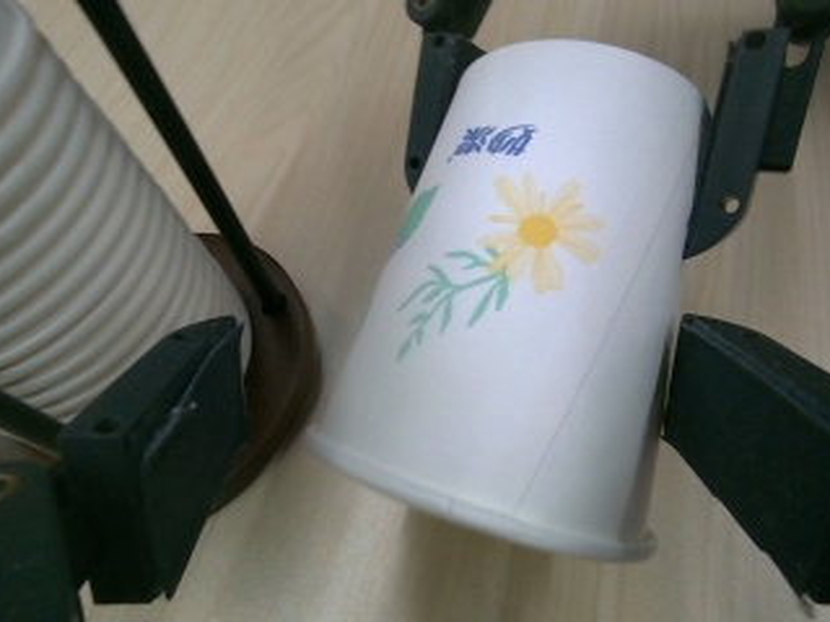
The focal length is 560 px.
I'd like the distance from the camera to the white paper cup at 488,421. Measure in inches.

3.1 inches.

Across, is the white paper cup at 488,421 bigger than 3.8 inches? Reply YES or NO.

NO.

